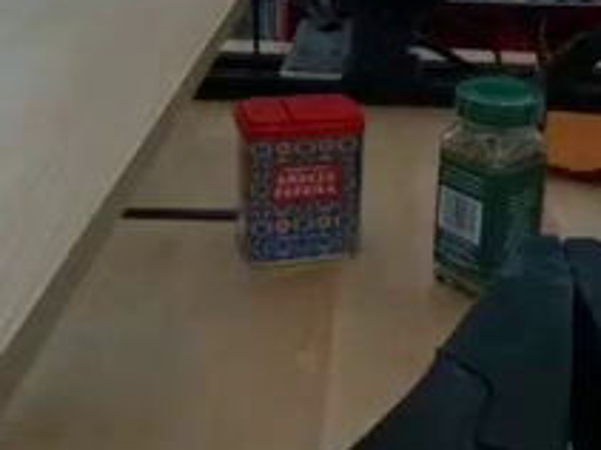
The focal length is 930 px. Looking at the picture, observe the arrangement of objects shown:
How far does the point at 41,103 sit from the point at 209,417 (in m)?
0.157

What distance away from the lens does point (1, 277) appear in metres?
0.213

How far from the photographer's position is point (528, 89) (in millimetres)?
464

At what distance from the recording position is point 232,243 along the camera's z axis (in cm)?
54.5

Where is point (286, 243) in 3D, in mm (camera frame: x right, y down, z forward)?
(-6, 9, 517)

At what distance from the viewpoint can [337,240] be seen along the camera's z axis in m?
0.523

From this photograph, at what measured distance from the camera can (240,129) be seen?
494 mm

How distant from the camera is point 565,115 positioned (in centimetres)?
71.6

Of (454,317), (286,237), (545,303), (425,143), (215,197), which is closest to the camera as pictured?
(545,303)

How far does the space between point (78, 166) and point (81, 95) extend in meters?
0.060

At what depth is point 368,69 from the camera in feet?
2.471

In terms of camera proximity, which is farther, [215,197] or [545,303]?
[215,197]

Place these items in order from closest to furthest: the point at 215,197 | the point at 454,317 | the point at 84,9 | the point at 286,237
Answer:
the point at 84,9 < the point at 454,317 < the point at 286,237 < the point at 215,197

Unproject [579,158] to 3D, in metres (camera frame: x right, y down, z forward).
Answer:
(0.198, -0.046, 0.633)

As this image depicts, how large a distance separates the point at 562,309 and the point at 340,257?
44.5cm

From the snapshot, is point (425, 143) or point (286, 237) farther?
point (425, 143)

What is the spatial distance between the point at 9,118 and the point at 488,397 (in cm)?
25.8

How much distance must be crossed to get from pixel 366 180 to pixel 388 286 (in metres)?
0.137

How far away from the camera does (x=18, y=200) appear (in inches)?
9.74

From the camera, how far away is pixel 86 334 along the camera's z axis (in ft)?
1.533

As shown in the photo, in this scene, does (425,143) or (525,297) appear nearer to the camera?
(525,297)

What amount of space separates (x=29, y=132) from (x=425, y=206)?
1.109 ft

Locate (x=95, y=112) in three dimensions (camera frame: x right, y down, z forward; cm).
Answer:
(-6.3, -3.6, 30.7)
